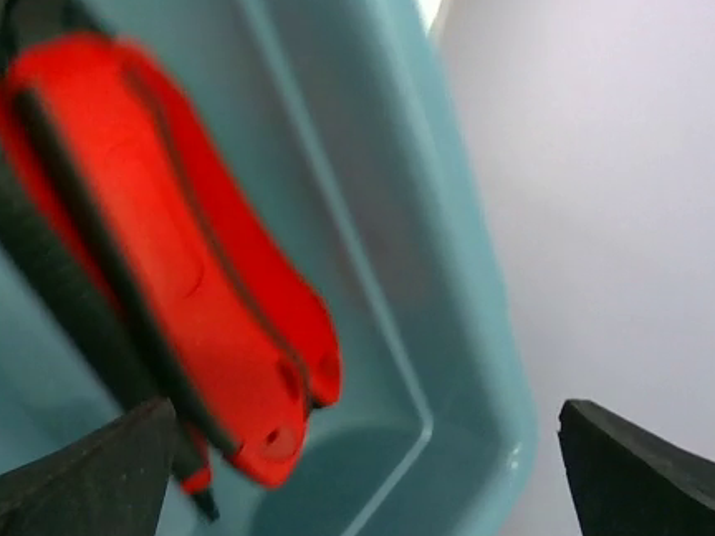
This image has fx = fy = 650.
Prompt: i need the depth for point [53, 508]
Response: 9.2 centimeters

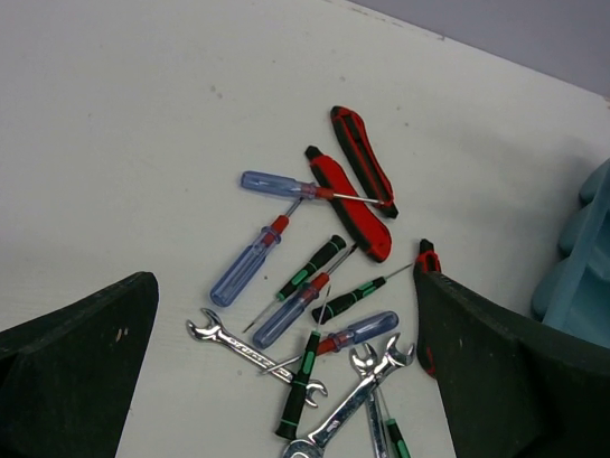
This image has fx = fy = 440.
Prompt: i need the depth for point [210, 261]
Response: 42.7 centimeters

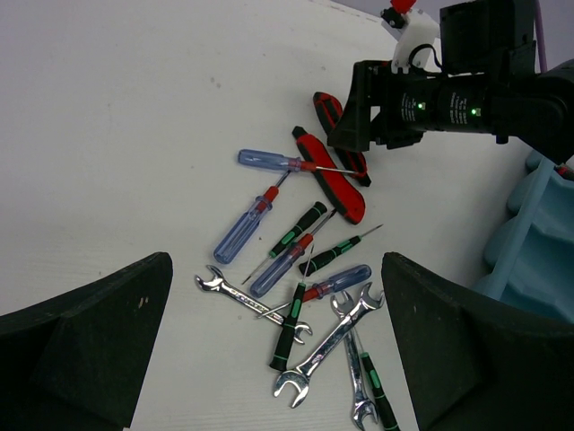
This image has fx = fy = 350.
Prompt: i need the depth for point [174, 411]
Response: 34.1 centimeters

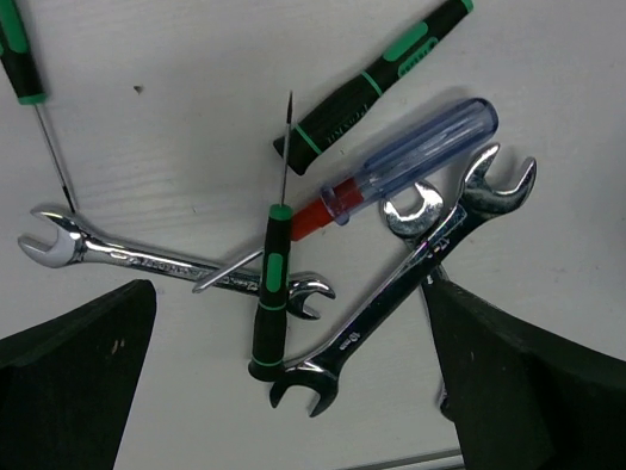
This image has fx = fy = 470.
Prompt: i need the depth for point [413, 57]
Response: 18.6 centimeters

